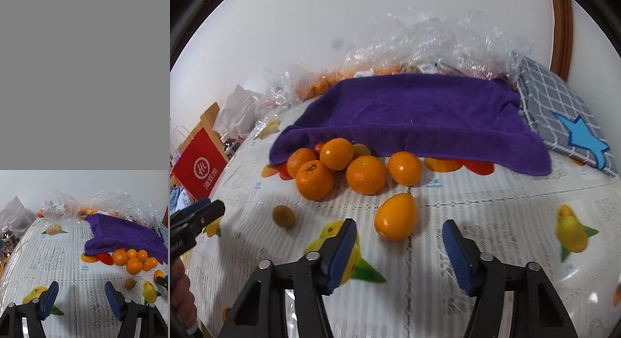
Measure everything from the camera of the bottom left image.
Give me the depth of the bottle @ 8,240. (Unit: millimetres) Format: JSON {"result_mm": 252}
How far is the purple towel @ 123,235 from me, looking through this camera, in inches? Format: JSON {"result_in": 12.5}
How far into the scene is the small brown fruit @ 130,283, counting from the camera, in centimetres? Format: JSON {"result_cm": 15.4}
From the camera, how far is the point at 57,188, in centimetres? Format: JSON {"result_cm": 38.6}
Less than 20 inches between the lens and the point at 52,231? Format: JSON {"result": true}
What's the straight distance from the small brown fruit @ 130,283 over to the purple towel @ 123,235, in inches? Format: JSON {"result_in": 8.7}
